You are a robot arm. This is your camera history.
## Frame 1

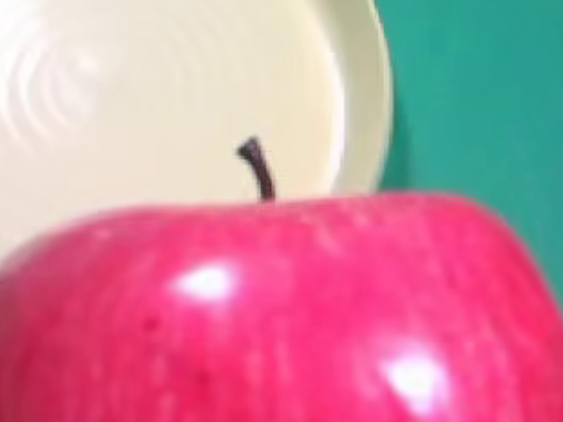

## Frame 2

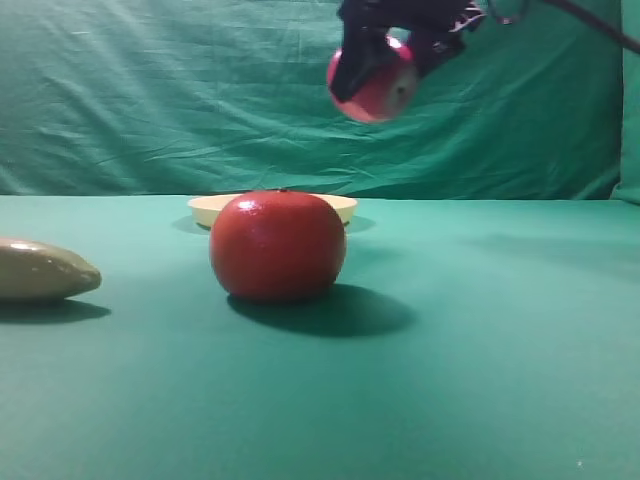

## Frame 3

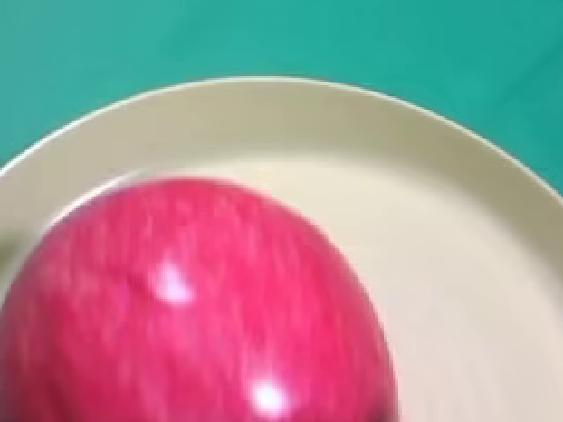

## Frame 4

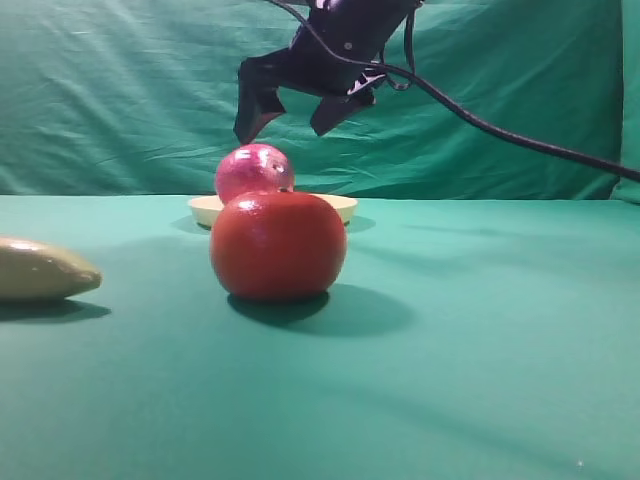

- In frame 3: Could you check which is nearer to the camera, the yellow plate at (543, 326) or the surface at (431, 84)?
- The yellow plate at (543, 326), I think.
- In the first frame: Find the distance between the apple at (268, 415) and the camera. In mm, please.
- The camera is 71 mm from the apple at (268, 415).
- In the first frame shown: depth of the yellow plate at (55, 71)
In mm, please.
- Somewhere near 281 mm.
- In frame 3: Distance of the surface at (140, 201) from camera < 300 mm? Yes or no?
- Yes
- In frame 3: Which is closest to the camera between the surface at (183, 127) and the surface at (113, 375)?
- That would be the surface at (113, 375).
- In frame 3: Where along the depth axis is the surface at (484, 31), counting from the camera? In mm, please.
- I'd estimate 289 mm.
